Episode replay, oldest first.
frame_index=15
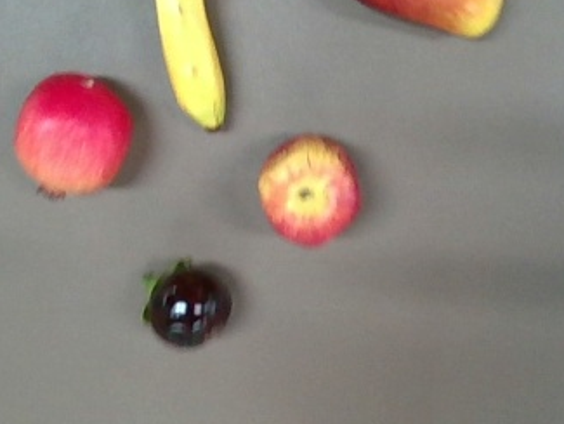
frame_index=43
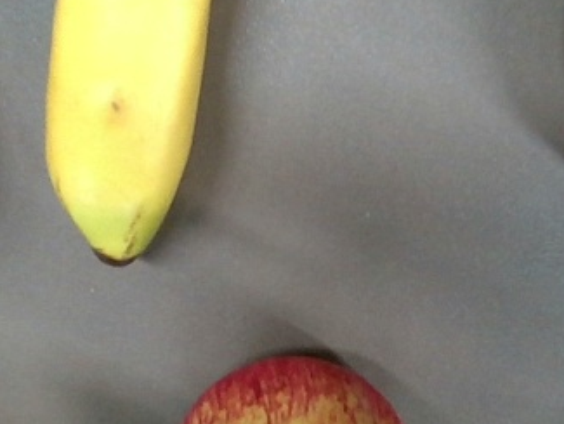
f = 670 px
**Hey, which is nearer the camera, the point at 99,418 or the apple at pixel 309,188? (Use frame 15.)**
apple at pixel 309,188

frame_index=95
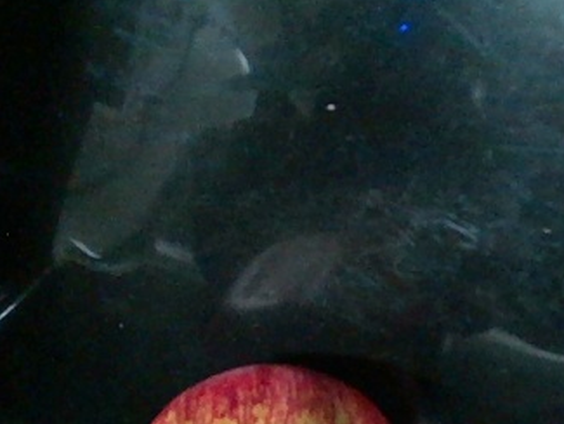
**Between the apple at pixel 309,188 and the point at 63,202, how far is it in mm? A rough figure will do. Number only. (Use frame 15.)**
201

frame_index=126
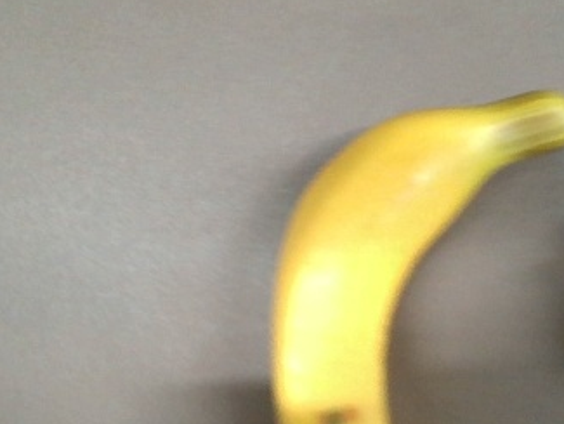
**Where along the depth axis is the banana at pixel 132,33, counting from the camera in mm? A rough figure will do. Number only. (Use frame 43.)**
150

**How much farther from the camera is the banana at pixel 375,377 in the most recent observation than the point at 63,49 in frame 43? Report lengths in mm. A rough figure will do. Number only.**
33

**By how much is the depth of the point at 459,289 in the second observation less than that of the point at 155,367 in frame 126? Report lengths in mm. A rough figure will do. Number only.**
33

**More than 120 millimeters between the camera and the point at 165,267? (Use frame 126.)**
yes

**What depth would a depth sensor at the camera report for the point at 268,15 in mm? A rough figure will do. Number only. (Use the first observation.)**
477

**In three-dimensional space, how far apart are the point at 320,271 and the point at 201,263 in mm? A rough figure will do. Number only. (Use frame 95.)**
29

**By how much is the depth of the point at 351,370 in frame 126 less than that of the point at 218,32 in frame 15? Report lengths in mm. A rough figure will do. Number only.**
297

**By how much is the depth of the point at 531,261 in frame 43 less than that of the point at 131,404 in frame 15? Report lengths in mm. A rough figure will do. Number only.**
357

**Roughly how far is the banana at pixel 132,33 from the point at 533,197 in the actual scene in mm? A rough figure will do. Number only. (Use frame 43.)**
115

